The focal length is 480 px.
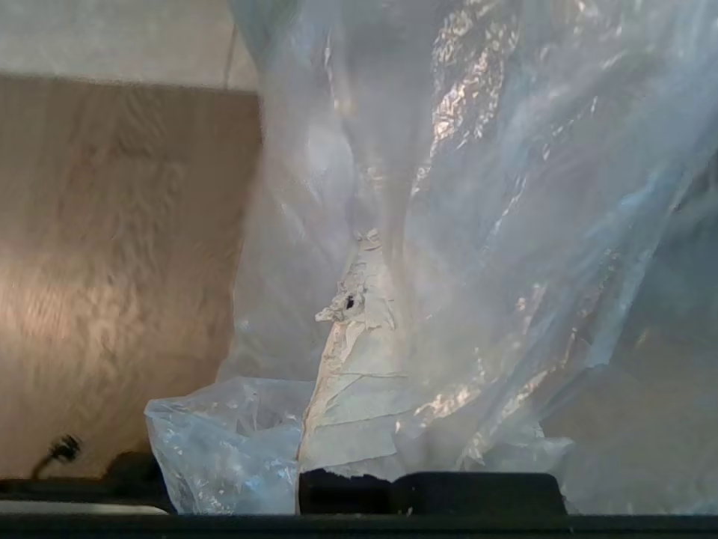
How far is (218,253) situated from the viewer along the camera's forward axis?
2.580ft

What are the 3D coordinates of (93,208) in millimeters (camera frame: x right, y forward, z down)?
(-449, 812, -103)

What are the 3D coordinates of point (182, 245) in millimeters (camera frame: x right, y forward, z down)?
(-291, 792, -40)

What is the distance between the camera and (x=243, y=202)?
0.801 metres

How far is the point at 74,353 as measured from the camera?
76.8 centimetres

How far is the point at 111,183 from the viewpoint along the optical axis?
0.819 metres

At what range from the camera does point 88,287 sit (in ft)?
2.583

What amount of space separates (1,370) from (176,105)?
20.48 inches

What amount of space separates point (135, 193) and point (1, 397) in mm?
387

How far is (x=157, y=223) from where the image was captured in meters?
0.801

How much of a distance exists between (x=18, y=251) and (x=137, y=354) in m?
0.278

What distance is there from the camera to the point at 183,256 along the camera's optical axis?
788mm

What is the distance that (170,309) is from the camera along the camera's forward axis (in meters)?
0.773

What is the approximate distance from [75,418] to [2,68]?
0.646 meters

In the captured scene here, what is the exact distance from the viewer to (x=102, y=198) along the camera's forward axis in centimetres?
81.5

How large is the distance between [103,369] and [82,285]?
0.143m

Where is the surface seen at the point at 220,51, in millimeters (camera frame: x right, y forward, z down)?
(-248, 861, -390)

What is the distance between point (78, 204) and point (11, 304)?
0.194m
